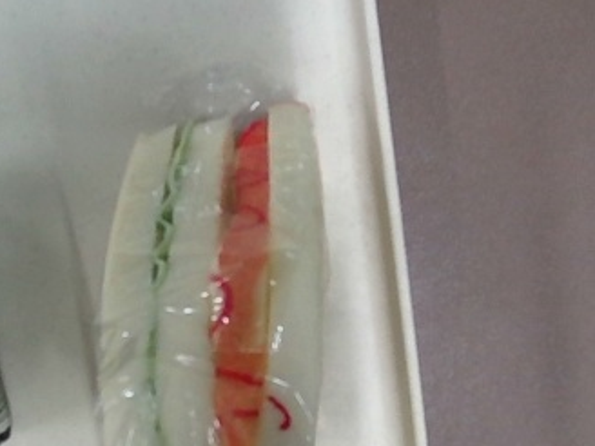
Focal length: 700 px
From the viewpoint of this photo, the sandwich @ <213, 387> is 13cm away.
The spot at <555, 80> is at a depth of 21cm.
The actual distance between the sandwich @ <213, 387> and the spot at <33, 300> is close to 9cm.
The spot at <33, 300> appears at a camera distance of 20cm.
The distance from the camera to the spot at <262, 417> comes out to 13cm.
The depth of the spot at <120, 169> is 20cm.
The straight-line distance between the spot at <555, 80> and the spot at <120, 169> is 13cm.
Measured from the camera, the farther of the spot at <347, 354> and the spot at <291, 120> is the spot at <347, 354>.
